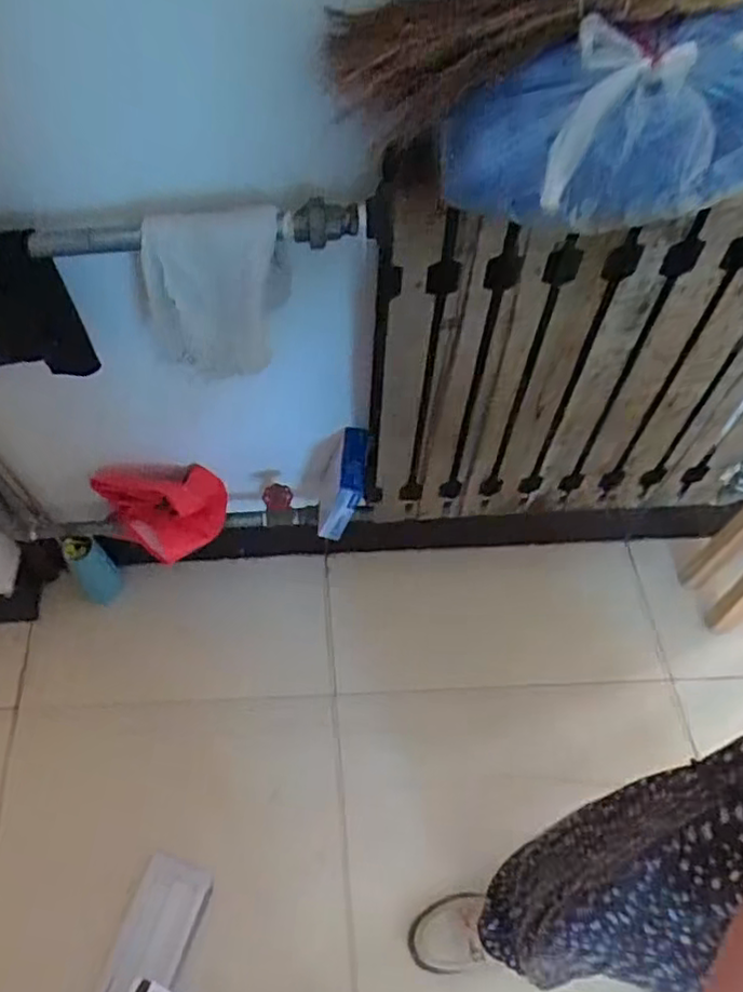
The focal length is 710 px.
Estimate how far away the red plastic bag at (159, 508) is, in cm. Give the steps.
Endpoints: (92, 490), (227, 490)
Physical size ≈ 22.3 cm
Apparent size = 227 - 92 = 135 px
Distance = focal length · physical size / apparent size = 710 · 22.3 / 135 = 117.3 cm
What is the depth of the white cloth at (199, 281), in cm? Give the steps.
Endpoints: (211, 212), (211, 378)
Physical size ≈ 18.7 cm
Apparent size = 378 - 212 = 166 px
Distance = focal length · physical size / apparent size = 710 · 18.7 / 166 = 80.0 cm
